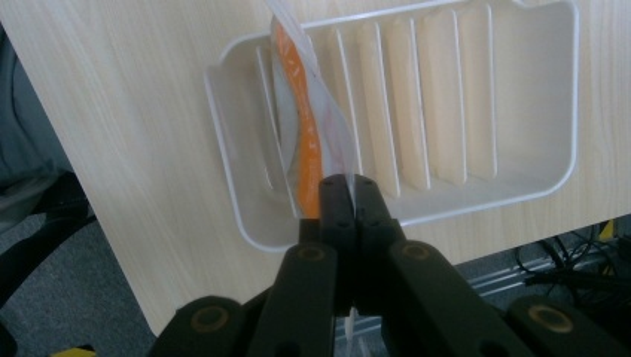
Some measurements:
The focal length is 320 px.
Q: the spot at pixel (618, 164) vs the spot at pixel (265, 64), which is further away
A: spot at pixel (618, 164)
Q: the spot at pixel (499, 261) vs the spot at pixel (157, 177), which is further away
A: spot at pixel (499, 261)
Q: the spot at pixel (107, 58) vs the spot at pixel (590, 293), which is further away
A: spot at pixel (590, 293)
Q: What's the length of the vector from the spot at pixel (157, 177) to the spot at pixel (590, 293) (cm)? Digits only.
A: 130
